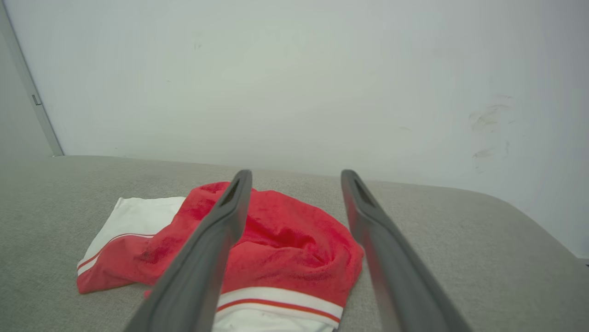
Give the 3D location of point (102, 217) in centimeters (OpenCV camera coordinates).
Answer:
(-27.5, 7.8, 31.3)

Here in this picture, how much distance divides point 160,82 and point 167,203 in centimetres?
46.0

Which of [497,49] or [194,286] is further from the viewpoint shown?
[497,49]

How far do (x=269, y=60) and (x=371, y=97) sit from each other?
0.890ft

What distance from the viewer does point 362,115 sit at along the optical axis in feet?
1.891

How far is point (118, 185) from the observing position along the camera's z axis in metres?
0.395

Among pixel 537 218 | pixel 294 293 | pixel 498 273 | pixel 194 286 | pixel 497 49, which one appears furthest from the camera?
pixel 537 218

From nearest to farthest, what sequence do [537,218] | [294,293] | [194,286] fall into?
1. [194,286]
2. [294,293]
3. [537,218]

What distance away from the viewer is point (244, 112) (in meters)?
0.629

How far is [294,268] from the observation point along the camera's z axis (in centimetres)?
19.3

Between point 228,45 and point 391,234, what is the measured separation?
24.57 inches

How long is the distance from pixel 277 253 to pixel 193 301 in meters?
0.146

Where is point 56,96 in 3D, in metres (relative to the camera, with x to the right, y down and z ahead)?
(-0.812, -0.227, 0.726)

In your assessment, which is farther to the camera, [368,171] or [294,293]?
[368,171]

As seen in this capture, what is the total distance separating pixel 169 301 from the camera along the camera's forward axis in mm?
54

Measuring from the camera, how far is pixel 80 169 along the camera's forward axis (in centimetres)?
46.2

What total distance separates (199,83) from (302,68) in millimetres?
289

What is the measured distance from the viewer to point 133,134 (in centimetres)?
72.5

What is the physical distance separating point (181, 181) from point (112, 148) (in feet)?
1.820

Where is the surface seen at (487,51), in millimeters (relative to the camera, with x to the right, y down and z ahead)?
(432, -247, 477)

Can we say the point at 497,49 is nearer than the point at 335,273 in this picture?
No

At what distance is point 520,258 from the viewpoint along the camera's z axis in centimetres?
27.2

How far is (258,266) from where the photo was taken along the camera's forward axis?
0.190m
